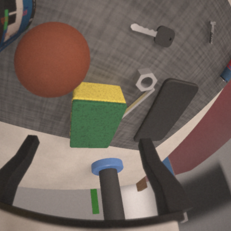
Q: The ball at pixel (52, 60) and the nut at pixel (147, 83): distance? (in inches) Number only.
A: 5.2
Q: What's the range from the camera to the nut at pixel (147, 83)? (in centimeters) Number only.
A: 17.7
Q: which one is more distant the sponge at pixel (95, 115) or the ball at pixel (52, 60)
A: sponge
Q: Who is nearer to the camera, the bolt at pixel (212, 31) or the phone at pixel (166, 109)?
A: bolt
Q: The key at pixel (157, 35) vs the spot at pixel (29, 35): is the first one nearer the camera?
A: no
